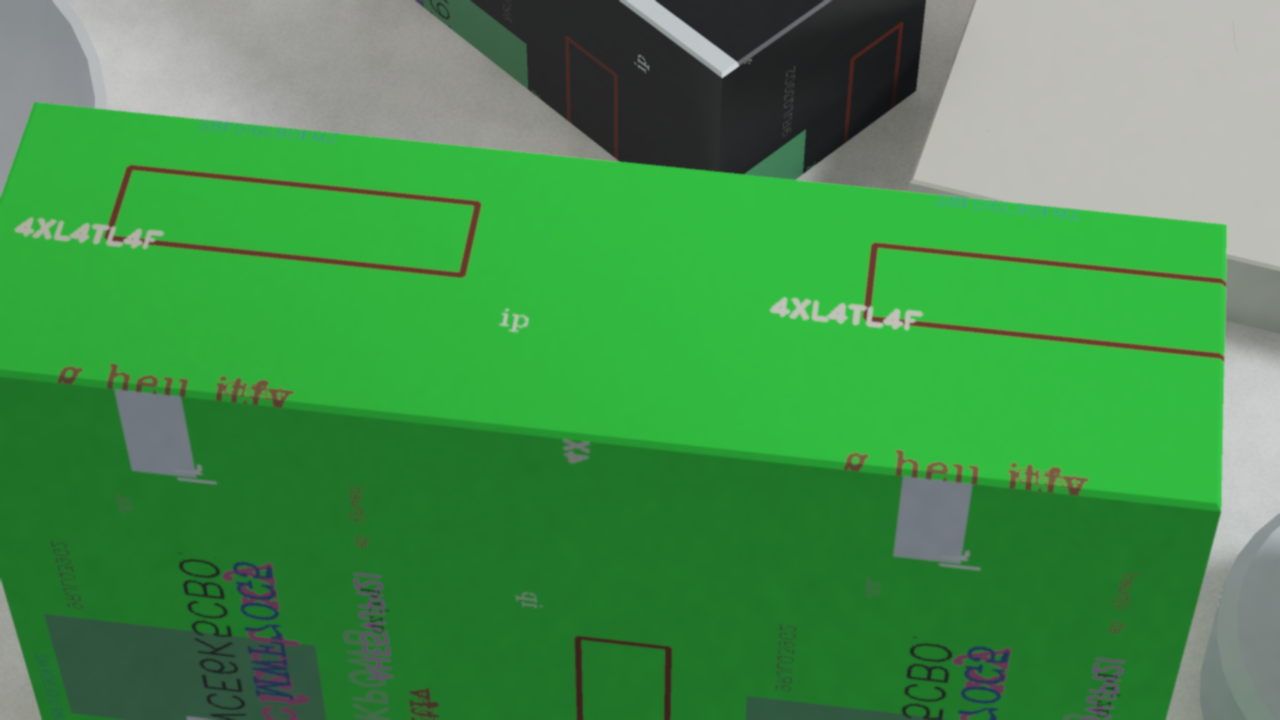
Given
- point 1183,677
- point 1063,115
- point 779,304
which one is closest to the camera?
point 779,304

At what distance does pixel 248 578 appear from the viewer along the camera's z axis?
0.48 metres

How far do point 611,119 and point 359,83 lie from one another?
0.08 metres

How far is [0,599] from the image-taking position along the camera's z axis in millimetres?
745

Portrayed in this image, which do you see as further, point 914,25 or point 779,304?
point 914,25

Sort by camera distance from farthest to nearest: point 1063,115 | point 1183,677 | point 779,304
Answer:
point 1063,115
point 1183,677
point 779,304

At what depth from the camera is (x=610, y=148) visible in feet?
2.73

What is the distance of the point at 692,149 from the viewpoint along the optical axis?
31.47 inches

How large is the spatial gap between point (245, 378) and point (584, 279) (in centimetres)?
5.4

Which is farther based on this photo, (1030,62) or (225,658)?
(1030,62)

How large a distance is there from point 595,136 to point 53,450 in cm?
38.9

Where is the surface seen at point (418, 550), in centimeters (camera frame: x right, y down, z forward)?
(-3.5, 3.0, 47.1)

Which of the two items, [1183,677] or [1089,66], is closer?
[1183,677]

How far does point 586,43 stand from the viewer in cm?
81.0

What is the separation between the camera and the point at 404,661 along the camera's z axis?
49.7 cm

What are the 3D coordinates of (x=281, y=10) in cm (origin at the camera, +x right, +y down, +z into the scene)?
(-10.4, -10.1, 87.1)

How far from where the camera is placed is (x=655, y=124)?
80.7cm

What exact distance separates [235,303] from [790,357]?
8.4 cm

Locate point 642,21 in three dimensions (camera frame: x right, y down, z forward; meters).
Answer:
(0.001, -0.088, 0.781)

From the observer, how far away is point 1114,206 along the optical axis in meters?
0.79

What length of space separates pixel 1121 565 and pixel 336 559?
12.3 cm

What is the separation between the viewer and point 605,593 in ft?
1.55

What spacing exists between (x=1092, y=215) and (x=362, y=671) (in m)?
0.14
